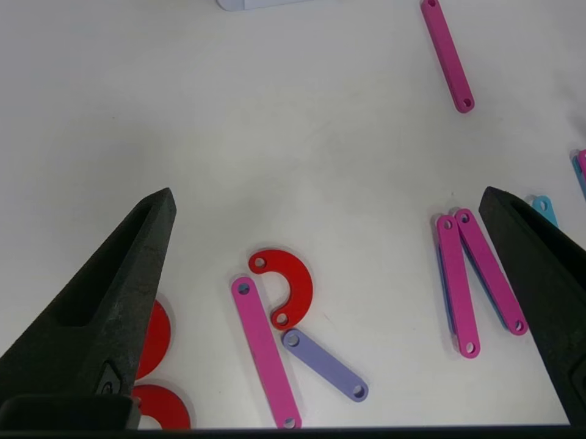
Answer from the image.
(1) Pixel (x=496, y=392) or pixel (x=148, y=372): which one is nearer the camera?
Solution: pixel (x=148, y=372)
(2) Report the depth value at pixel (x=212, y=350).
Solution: It's about 12.6 inches away.
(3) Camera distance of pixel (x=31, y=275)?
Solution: Maybe 12.0 inches.
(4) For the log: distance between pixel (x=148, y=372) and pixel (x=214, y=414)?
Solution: Approximately 2.4 inches.
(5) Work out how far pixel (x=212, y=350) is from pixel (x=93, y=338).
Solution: Somewhere around 10.2 inches.
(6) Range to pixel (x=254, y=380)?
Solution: Roughly 12.7 inches.
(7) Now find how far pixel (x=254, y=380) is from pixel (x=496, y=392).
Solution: I get 8.8 inches.
